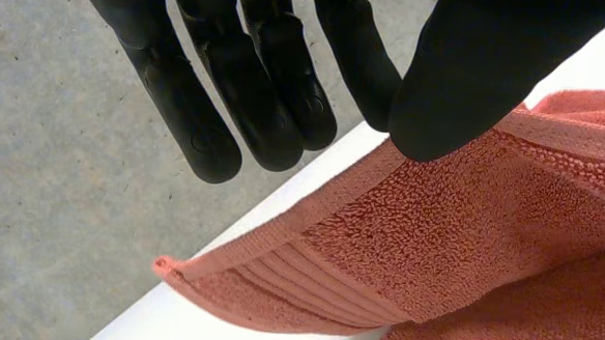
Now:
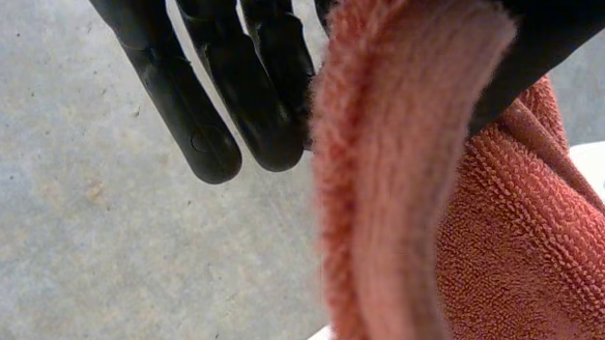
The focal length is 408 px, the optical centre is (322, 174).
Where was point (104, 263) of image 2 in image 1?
[24, 123]
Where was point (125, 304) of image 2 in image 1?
[60, 167]
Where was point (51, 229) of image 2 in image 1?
out of view
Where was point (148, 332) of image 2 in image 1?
[92, 196]
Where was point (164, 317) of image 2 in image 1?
[107, 180]
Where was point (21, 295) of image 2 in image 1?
out of view
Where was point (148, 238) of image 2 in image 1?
[74, 93]
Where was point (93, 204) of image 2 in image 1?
out of view
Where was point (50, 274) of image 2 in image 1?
out of view
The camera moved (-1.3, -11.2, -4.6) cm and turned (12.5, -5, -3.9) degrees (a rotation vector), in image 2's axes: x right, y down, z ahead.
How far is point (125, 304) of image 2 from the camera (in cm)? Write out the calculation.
Same point in image 1: (60, 167)
Lens distortion: small
With the camera's turn undone = (60, 167) rotated by (-12.5, 5, 3.9) degrees = (102, 239)
Disparity in y = 239 - 304 = -65 px
Pixels from centre = 239 - 174 = 65 px
Depth = (focal length · move down - pixels from centre · move ahead) / disparity = (408 · (-11.2) - 65 · (-4.6)) / (-65) = (-4569.6 - (-299)) / (-65) = -4270.6 / (-65) = 65.7 cm
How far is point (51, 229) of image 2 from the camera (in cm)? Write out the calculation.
Same point in image 1: out of view, so can't triangulate
Depth ≈ 61.9 cm
